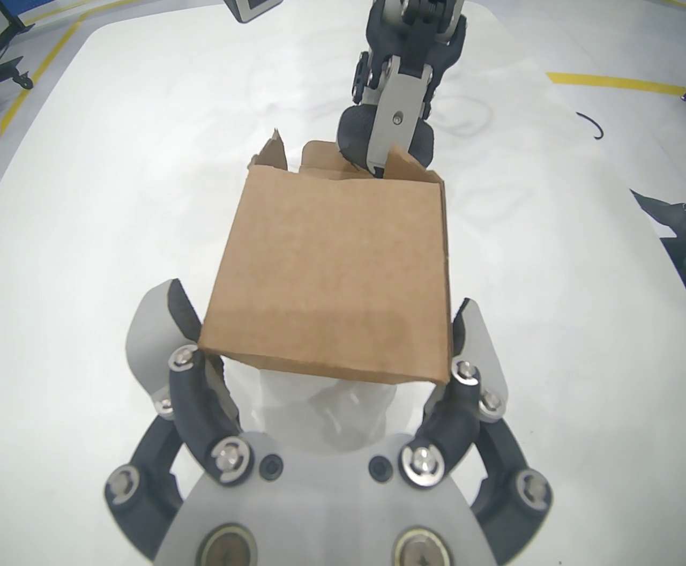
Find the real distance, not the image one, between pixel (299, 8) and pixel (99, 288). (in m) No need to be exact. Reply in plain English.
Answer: Between pixel (299, 8) and pixel (99, 288), the distance is 0.42 metres.
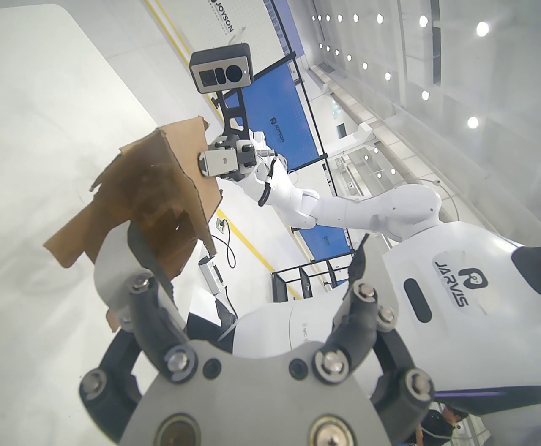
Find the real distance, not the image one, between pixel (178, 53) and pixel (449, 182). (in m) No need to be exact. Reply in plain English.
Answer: Between pixel (178, 53) and pixel (449, 182), the distance is 5.38 metres.
